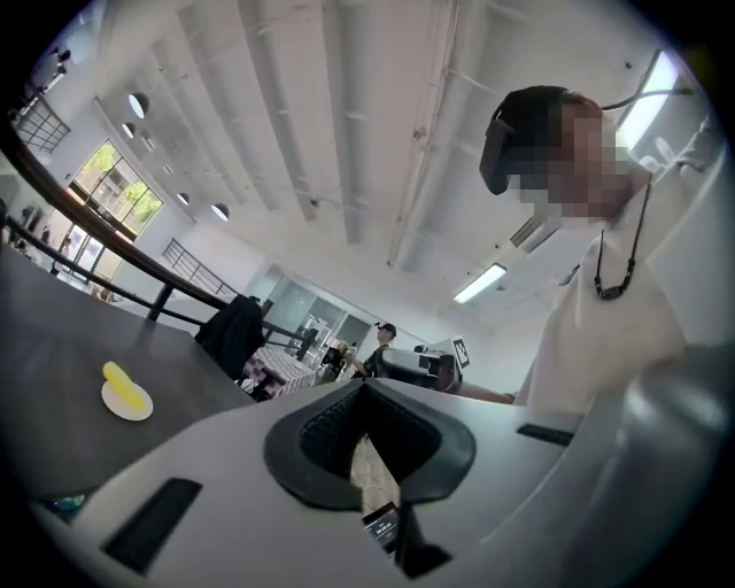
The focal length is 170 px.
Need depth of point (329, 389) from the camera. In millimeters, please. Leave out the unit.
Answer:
87
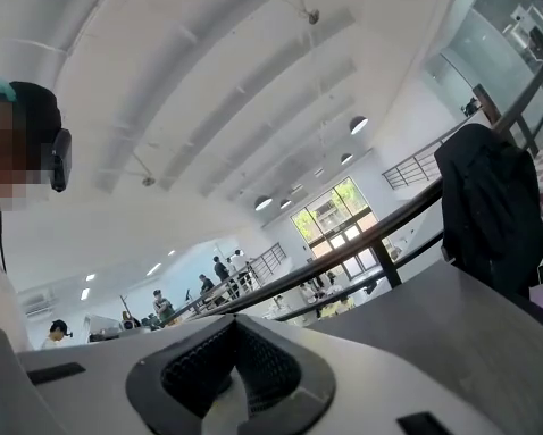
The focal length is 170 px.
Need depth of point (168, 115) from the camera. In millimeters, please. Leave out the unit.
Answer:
2456
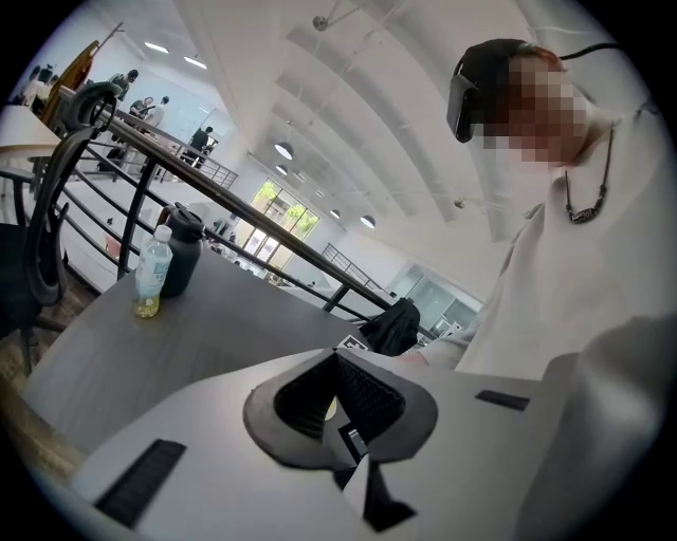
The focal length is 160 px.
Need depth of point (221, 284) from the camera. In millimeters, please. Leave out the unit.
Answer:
518
